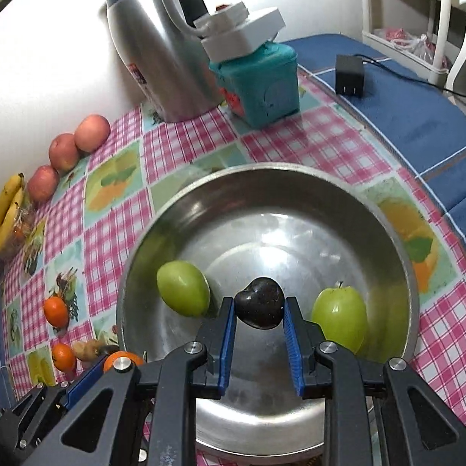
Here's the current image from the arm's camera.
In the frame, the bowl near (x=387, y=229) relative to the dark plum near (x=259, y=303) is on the right.
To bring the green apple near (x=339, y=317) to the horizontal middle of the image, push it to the left.
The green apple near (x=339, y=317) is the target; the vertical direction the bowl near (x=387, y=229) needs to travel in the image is down.
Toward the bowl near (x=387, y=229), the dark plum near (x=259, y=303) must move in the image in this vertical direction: up.
